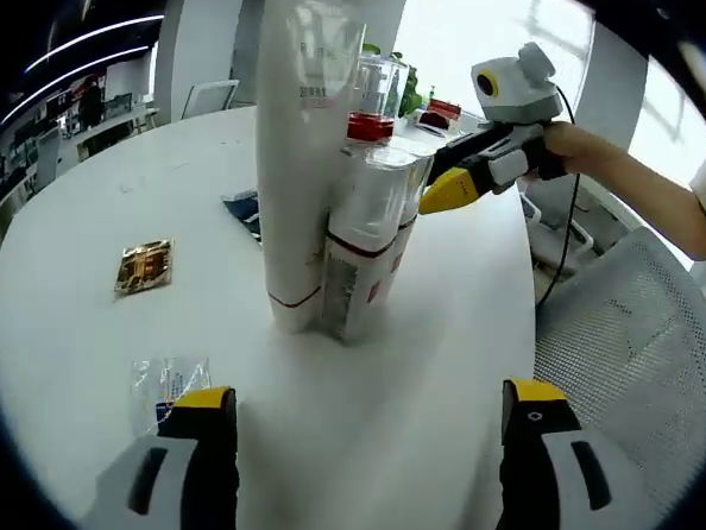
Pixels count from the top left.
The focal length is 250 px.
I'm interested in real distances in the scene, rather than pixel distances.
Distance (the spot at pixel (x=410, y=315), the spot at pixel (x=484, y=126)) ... 20 centimetres.
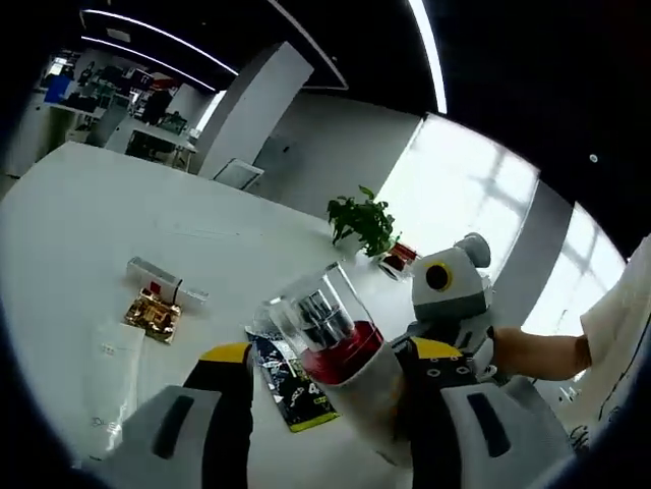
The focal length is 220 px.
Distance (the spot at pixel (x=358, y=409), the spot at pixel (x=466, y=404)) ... 6 centimetres.
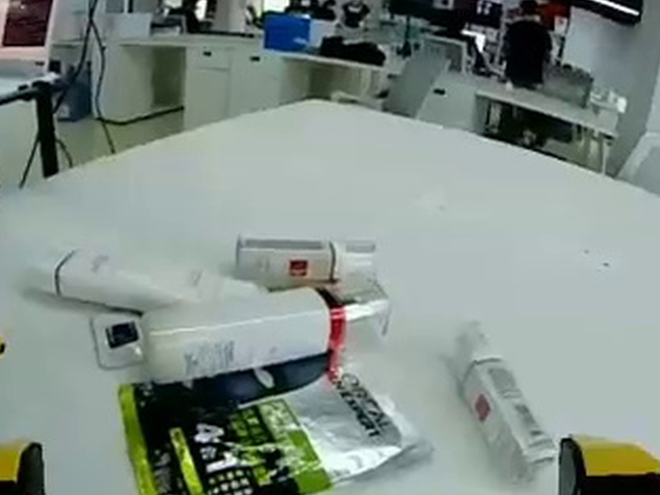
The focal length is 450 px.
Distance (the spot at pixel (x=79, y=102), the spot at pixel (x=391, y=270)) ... 366 centimetres.
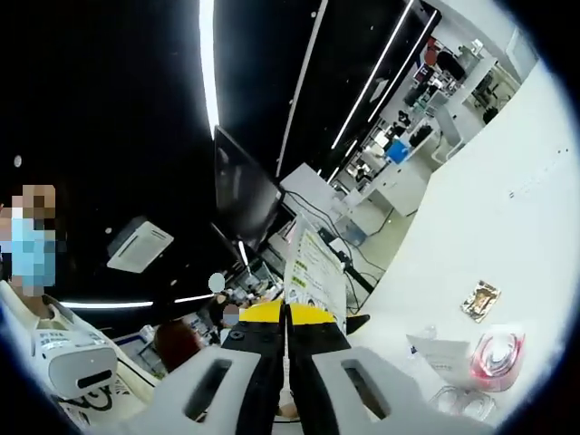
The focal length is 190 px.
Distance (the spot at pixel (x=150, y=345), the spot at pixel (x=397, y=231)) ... 625 centimetres.
